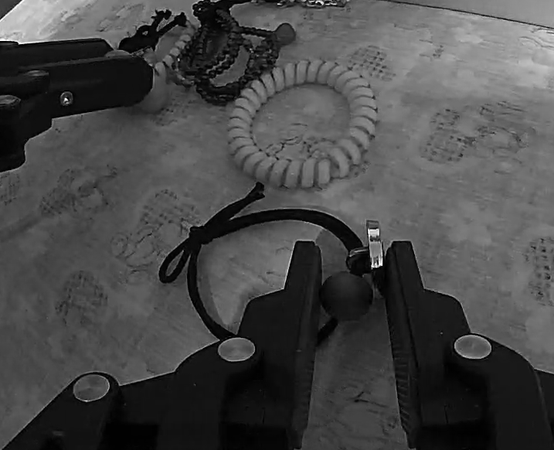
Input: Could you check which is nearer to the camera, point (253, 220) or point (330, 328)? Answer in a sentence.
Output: That's point (330, 328).
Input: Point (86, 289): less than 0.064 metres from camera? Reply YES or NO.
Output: NO
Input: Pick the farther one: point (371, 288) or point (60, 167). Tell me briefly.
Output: Looks like point (60, 167).
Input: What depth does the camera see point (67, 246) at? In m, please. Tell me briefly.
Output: 0.164 metres, roughly.
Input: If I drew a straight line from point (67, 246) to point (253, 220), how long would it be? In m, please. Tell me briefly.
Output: About 0.073 metres apart.
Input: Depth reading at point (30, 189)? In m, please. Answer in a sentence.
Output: The camera is 0.185 metres from point (30, 189).
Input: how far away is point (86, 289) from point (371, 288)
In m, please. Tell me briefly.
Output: Close to 0.094 metres.
